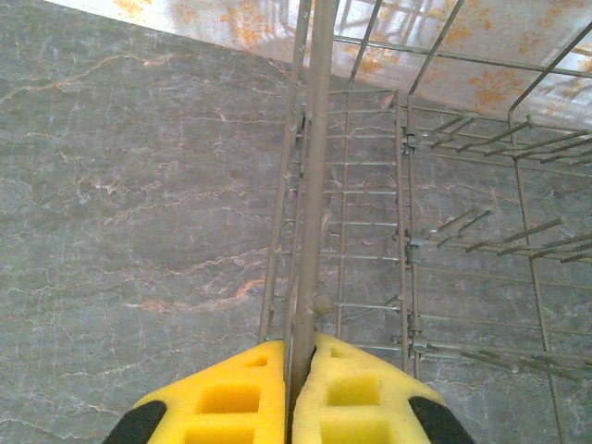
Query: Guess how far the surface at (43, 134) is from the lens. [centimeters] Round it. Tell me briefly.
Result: The range from the camera to the surface at (43, 134) is 37 centimeters.
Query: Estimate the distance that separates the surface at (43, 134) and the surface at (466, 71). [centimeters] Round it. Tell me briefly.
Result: The surface at (466, 71) lies at a distance from the surface at (43, 134) of about 45 centimeters.
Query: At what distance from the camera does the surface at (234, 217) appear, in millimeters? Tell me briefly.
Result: The surface at (234, 217) lies at roughly 348 millimeters from the camera.
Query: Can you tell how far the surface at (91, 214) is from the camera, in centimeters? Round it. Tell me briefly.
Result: In camera coordinates, the surface at (91, 214) has a depth of 34 centimeters.
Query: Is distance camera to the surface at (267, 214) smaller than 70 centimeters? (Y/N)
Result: Y
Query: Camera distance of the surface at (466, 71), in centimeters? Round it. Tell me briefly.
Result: Looking through the camera, the surface at (466, 71) is about 39 centimeters away.
